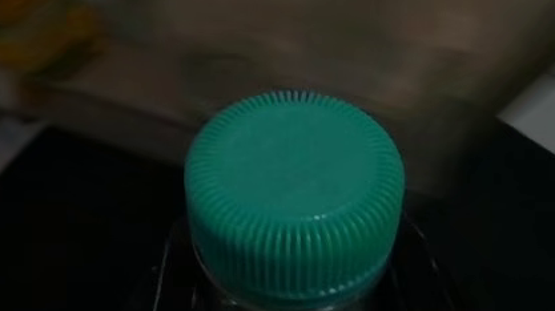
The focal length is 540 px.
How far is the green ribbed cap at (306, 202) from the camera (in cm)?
7.1
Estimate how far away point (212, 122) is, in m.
0.077
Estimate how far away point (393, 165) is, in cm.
7.4
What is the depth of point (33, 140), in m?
0.568
